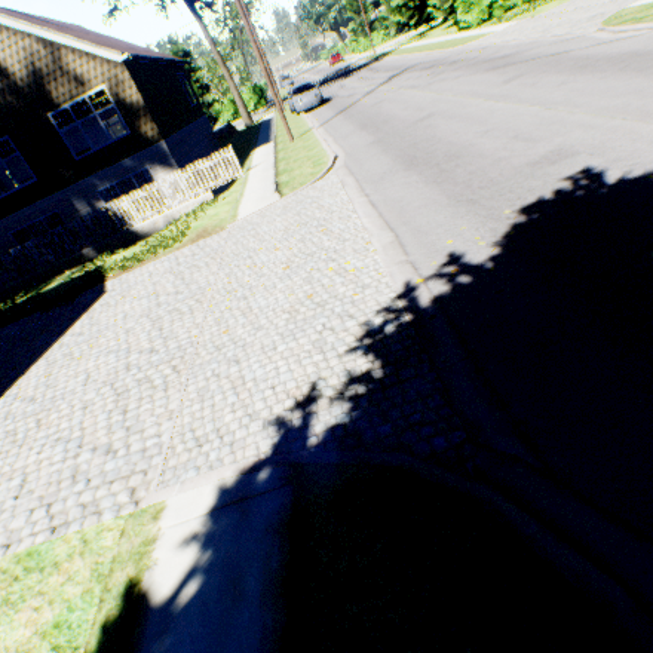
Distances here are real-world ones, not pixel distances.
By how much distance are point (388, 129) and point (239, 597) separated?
15.8 metres

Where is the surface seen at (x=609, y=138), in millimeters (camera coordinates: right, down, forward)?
(4571, -3034, 8243)

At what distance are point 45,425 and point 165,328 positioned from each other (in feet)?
8.48

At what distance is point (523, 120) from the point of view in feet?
36.1

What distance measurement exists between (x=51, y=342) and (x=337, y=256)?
7.33 meters

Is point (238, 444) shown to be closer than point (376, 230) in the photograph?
Yes

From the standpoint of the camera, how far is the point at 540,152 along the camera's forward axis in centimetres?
892

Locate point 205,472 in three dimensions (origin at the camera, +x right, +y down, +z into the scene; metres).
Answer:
(-1.24, 1.50, 4.69)

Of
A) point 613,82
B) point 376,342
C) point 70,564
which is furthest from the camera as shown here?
point 613,82

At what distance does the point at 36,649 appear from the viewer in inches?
143

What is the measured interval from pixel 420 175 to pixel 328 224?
230 centimetres

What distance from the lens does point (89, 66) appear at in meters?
19.7

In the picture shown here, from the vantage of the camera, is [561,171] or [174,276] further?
[174,276]

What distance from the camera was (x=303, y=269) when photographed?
8.31 metres

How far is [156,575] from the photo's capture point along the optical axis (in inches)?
147

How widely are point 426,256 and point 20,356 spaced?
31.6ft

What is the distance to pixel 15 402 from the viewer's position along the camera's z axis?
840cm

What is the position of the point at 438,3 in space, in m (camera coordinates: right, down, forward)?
(9.39, -27.51, 42.83)

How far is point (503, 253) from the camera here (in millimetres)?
6296

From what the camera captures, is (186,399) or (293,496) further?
(186,399)

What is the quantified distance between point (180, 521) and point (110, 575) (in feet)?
2.44

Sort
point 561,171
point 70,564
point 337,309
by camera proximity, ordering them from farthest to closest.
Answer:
point 561,171, point 337,309, point 70,564

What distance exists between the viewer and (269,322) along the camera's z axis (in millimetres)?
7072
